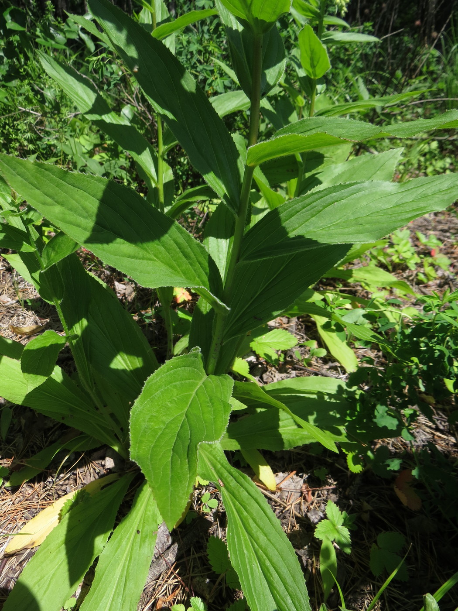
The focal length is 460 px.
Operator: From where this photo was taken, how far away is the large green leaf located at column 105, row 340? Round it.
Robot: about 52 centimeters
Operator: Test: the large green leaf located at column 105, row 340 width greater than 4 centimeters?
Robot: yes
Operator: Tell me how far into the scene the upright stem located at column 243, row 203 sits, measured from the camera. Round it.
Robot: about 41 centimeters
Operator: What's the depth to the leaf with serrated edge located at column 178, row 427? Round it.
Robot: about 37 centimeters
